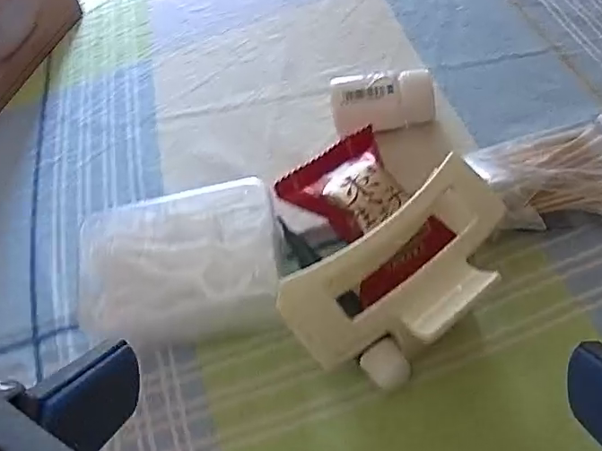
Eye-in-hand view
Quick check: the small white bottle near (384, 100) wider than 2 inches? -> No
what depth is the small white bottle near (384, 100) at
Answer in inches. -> 11.7 inches
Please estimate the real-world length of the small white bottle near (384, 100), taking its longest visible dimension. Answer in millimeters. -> 47 millimeters
